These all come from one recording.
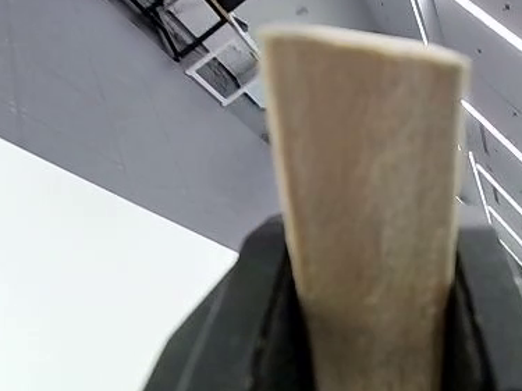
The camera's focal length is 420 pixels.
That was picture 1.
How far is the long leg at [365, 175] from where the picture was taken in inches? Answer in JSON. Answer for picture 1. {"result_in": 2.3}
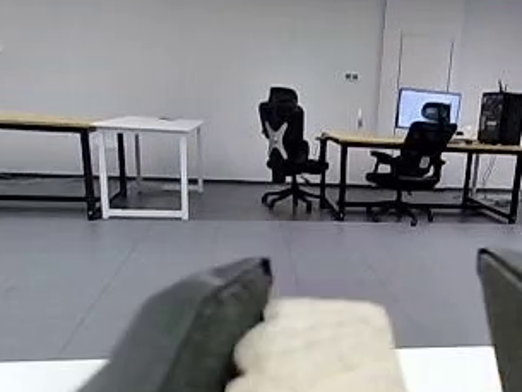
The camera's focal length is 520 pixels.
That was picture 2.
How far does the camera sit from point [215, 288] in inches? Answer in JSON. {"result_in": 3.1}
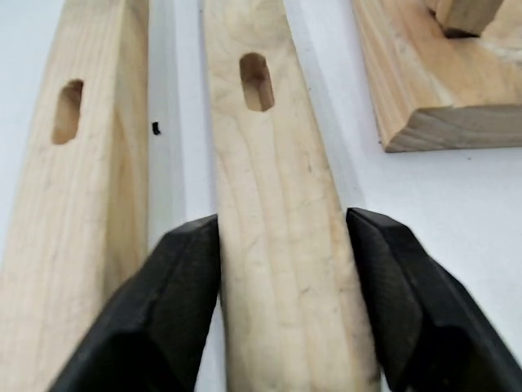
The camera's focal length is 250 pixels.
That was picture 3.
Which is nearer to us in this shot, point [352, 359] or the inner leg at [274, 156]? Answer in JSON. {"result": "point [352, 359]"}
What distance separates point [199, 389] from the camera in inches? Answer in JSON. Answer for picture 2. {"result_in": 2.7}
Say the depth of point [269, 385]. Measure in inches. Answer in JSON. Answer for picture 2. {"result_in": 2.8}
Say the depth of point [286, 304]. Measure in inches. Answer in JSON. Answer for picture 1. {"result_in": 2.6}
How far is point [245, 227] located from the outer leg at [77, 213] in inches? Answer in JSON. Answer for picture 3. {"result_in": 2.3}
